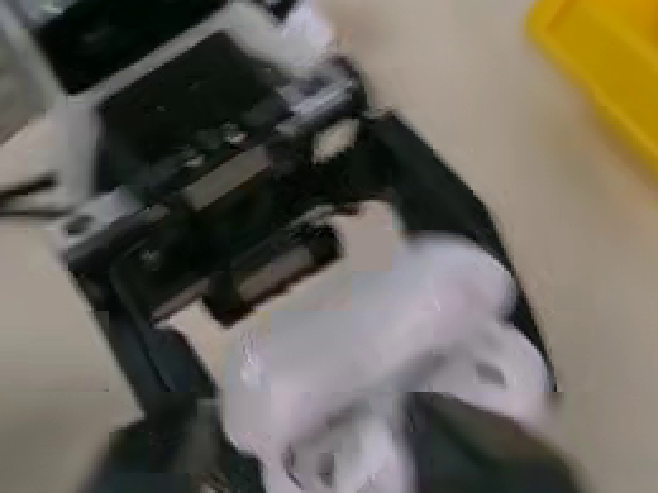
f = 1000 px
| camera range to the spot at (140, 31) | 192 millimeters. |
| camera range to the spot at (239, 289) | 217 millimeters. |
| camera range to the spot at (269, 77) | 213 millimeters. |
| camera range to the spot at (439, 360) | 154 millimeters. |
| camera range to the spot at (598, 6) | 382 millimeters. |
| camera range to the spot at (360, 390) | 148 millimeters. |
